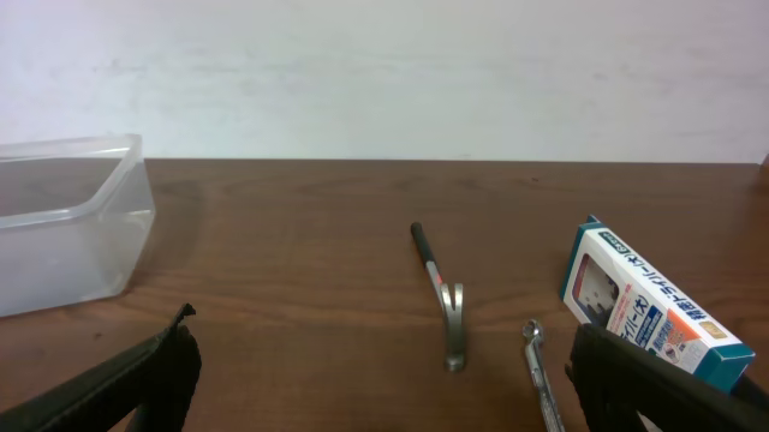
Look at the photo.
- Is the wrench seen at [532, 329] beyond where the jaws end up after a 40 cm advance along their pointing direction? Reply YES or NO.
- NO.
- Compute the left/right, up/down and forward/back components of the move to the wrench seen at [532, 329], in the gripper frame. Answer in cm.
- 12.3 cm right, 14.6 cm down, 17.8 cm forward.
